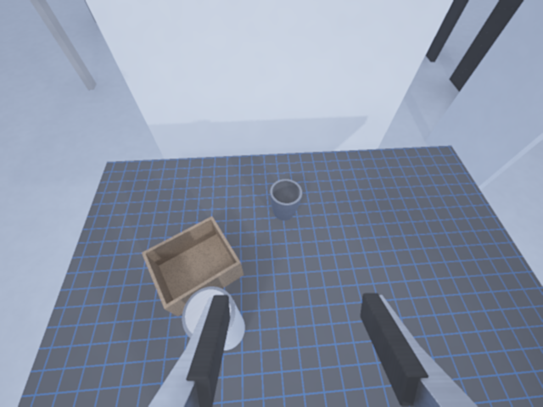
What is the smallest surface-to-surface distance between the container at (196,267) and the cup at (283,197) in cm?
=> 9.6
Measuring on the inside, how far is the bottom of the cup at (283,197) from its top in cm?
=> 5.6
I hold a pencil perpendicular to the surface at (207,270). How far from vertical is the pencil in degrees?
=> 0
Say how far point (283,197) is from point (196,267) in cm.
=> 19.4
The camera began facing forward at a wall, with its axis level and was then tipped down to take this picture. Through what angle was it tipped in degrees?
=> 57
